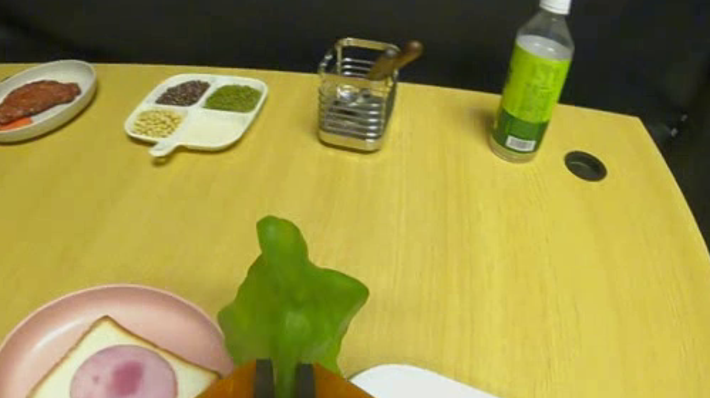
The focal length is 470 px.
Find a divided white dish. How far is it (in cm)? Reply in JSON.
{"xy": [197, 113], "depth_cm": 55.6}
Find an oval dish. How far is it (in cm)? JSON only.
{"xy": [34, 101], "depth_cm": 60.0}
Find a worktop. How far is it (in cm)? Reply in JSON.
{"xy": [507, 263], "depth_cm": 37.2}
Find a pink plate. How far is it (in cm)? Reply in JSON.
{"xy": [27, 377], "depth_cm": 27.8}
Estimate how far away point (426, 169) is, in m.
0.47
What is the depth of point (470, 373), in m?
0.30
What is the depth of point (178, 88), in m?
0.60
